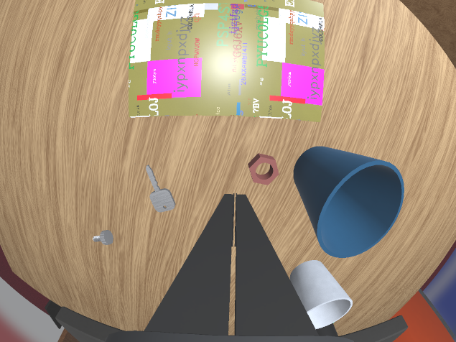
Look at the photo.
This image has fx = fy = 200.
end effector aim correction toward the cup at pixel (352,203) - right: 0.114 m, down: 0.026 m
the key at pixel (160,195) ahead of fingertips along the tool axis - 0.069 m
the book at pixel (227,59) left-right offset from the fingertips - left: 0.007 m
point (154,205) offset from fingertips - left: 0.089 m, down: 0.043 m, forward: 0.068 m
L/R offset from the jaws to the nut at pixel (266,176) - right: 0.030 m
the bolt at pixel (104,237) left/right of gripper - left
the cup at pixel (319,292) L-R distance from jaws - right: 0.098 m
gripper lateral delta to the key at pixel (160,195) - left: 0.079 m
